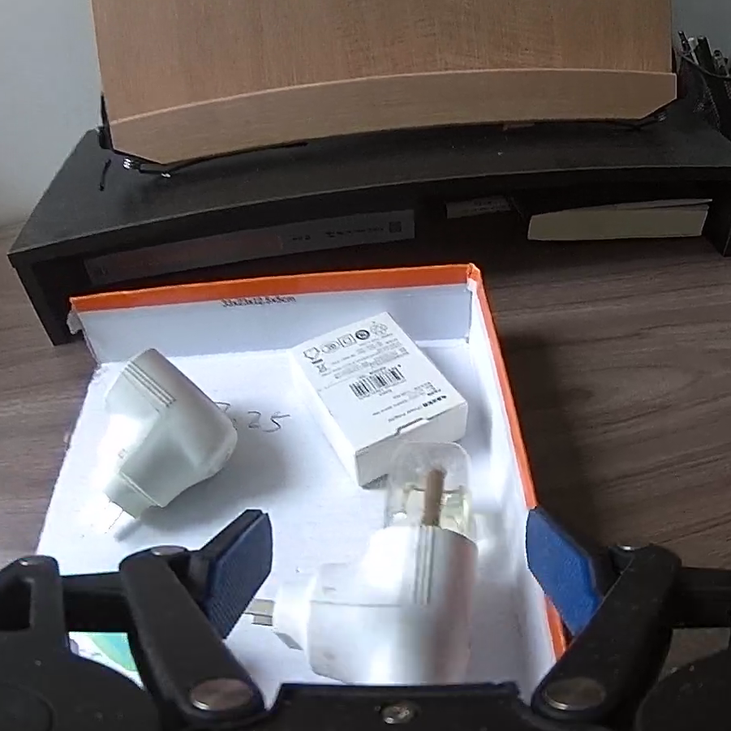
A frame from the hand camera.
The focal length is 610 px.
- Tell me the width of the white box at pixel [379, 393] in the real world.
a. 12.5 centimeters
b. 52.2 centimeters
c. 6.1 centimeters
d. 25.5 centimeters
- c
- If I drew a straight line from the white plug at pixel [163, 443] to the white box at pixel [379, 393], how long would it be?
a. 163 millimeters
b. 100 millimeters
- b
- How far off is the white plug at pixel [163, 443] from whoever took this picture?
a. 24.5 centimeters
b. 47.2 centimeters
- a
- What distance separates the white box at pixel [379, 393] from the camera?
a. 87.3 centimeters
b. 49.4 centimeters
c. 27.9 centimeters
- c
